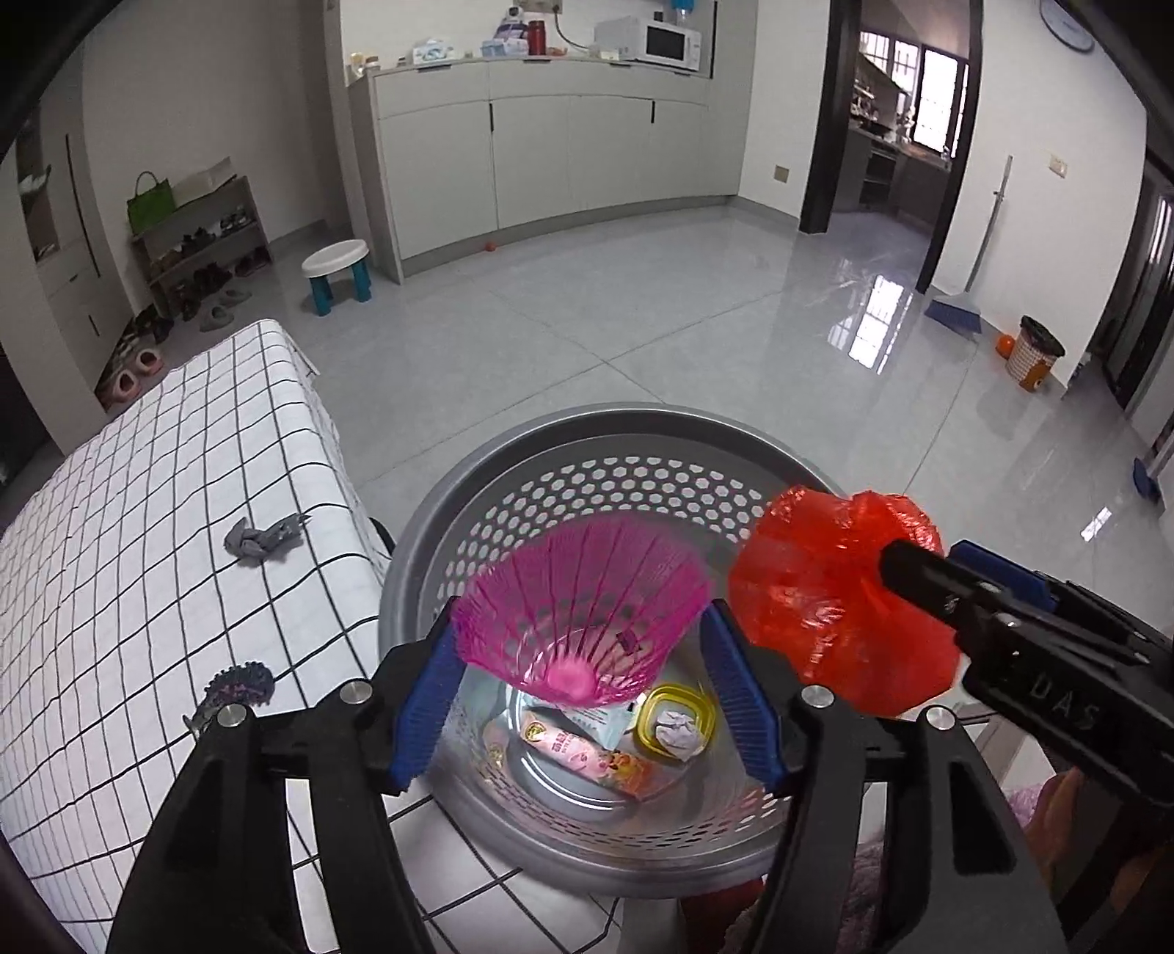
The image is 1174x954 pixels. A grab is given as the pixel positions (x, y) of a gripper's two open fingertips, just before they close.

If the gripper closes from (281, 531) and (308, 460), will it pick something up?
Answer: No

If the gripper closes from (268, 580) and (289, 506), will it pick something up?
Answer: Yes

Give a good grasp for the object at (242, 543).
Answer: [[252, 572], [268, 520]]

